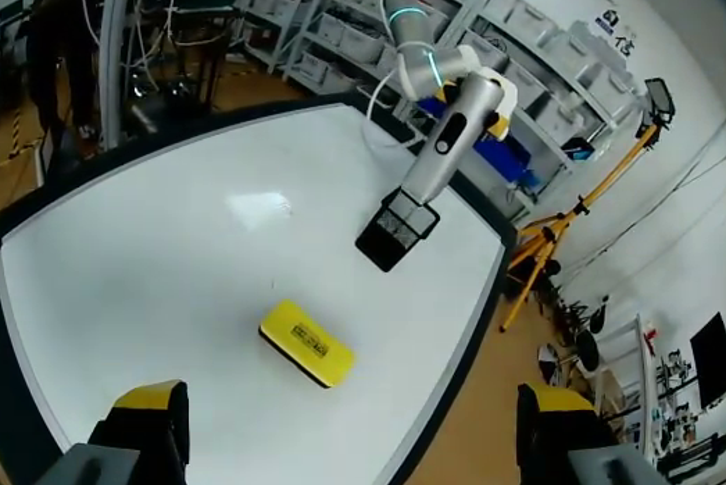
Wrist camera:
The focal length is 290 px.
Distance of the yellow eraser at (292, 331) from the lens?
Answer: Roughly 0.312 meters.
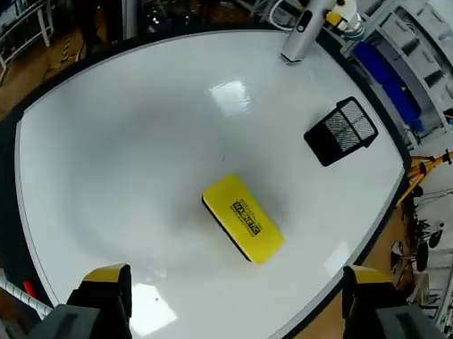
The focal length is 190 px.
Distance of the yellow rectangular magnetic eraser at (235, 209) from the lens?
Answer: Roughly 0.217 meters.
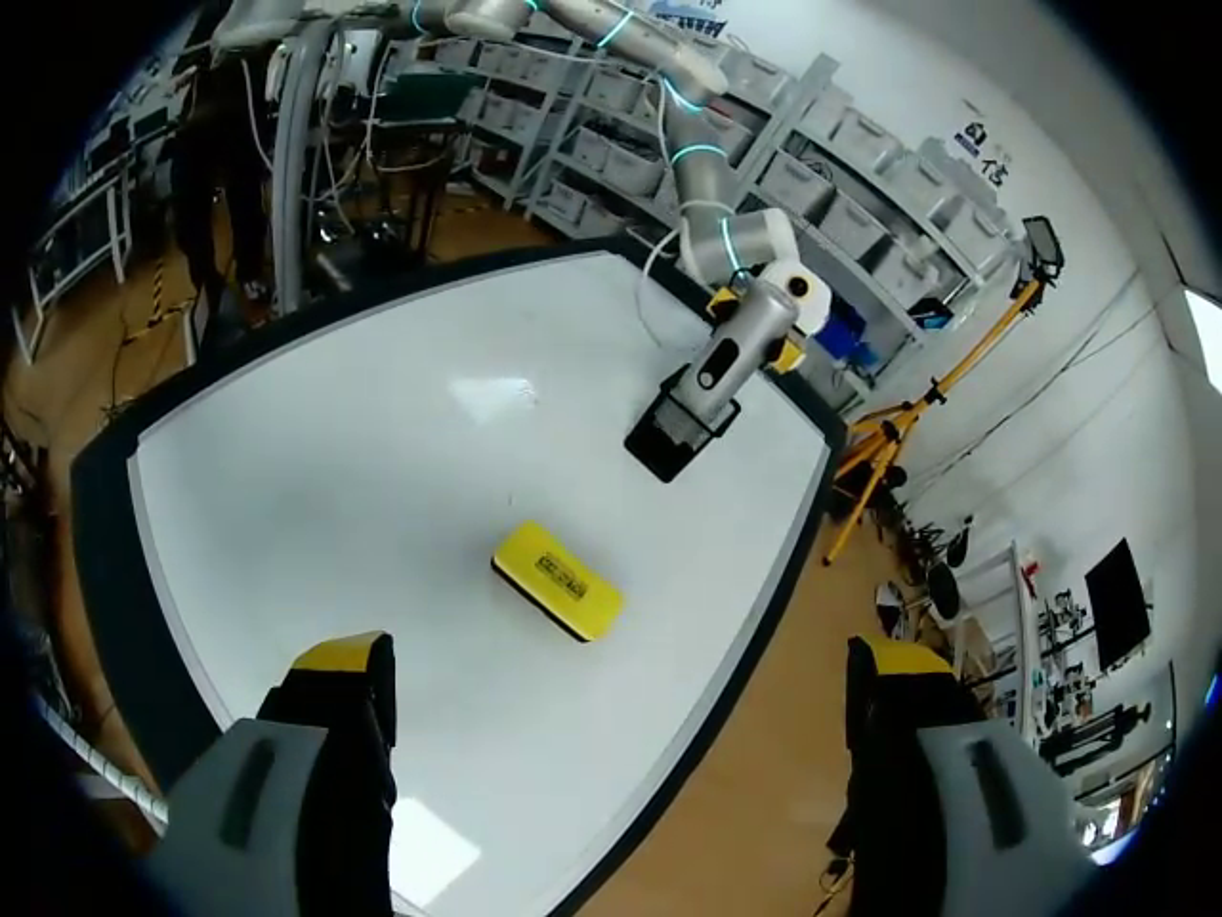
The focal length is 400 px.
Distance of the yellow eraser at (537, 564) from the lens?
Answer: Roughly 0.312 meters.
